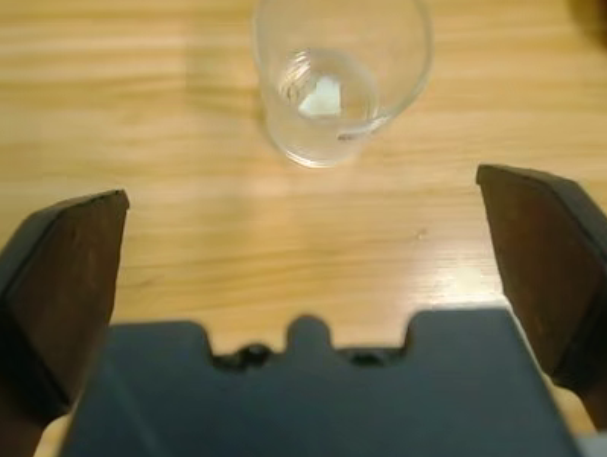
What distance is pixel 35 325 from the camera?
0.079m

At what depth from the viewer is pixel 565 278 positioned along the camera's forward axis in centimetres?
8.4

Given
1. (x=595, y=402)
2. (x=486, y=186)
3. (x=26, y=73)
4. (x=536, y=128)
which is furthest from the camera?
(x=536, y=128)

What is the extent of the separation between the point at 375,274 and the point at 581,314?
0.172 metres

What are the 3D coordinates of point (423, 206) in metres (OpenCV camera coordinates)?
(0.068, -0.012, 0.255)

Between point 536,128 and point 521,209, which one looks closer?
point 521,209

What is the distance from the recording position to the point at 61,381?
0.279 ft

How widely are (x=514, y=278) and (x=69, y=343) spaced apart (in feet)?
0.313

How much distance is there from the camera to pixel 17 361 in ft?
0.254

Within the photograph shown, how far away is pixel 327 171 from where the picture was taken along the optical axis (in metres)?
0.253

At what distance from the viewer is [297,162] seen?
0.825 ft

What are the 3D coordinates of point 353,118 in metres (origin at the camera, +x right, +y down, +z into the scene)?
(0.028, -0.062, 0.254)

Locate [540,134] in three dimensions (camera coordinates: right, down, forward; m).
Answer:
(0.138, -0.054, 0.264)

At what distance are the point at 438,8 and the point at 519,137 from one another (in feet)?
0.293

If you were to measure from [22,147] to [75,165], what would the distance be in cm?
3.0

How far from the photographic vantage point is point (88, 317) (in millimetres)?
97

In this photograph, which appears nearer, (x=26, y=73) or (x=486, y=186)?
(x=486, y=186)

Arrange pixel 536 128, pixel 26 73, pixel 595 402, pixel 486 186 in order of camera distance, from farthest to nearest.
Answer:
pixel 536 128
pixel 26 73
pixel 486 186
pixel 595 402

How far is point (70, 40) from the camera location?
24.7 cm

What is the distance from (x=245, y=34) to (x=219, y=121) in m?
0.053

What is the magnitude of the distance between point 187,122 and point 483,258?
0.596 ft

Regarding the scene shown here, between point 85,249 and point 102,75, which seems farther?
point 102,75

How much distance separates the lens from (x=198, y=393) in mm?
50
